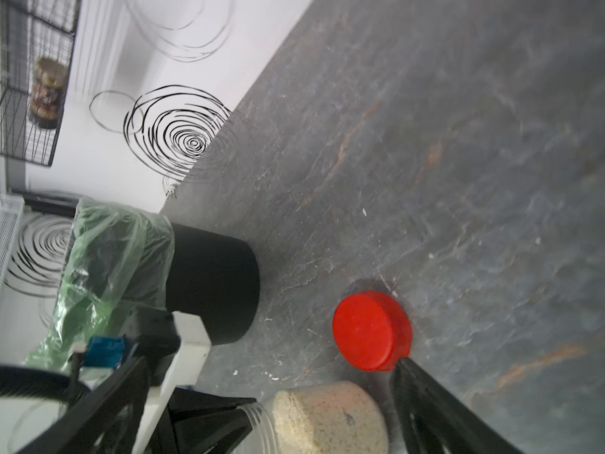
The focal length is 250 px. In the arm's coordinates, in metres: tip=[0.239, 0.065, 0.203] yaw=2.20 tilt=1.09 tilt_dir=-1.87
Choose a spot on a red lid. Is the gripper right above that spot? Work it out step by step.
Red lid: at (372, 327)
Spot straight below the gripper: (444, 342)
Error right in the image ≈ -0.048 m
Error up in the image ≈ 0.012 m
Image right, in the arm's axes = (cos(yaw), sin(yaw)) = (cos(2.20), sin(2.20)) = (-0.589, 0.808)
Image up, in the arm's axes = (-sin(yaw), cos(yaw)) = (-0.808, -0.589)
Move = error right * image right + error up * image up = -0.048 * (-0.589, 0.808) + 0.012 * (-0.808, -0.589) = (0.019, -0.046) m
New position = tip + move = (0.239, 0.065) + (0.019, -0.046) = (0.258, 0.019) m
Distance to move = sqrt(0.019^2 + (-0.046)^2) = 0.050 m
Lined up (within 0.02 m)? 0.050 >= 0.02, so no
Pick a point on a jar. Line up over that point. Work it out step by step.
Jar: at (326, 418)
Spot straight below the gripper: (444, 342)
Error right in the image ≈ -0.076 m
Error up in the image ≈ -0.056 m
Image right, in the arm's axes = (cos(yaw), sin(yaw)) = (cos(2.20), sin(2.20)) = (-0.589, 0.808)
Image up, in the arm's axes = (-sin(yaw), cos(yaw)) = (-0.808, -0.589)
Move = error right * image right + error up * image up = -0.076 * (-0.589, 0.808) + (-0.056) * (-0.808, -0.589) = (0.090, -0.028) m
New position = tip + move = (0.239, 0.065) + (0.090, -0.028) = (0.329, 0.037) m
Distance to move = sqrt(0.090^2 + (-0.028)^2) = 0.094 m
Lined up already (within 0.02 m)? 0.094 >= 0.02, so no
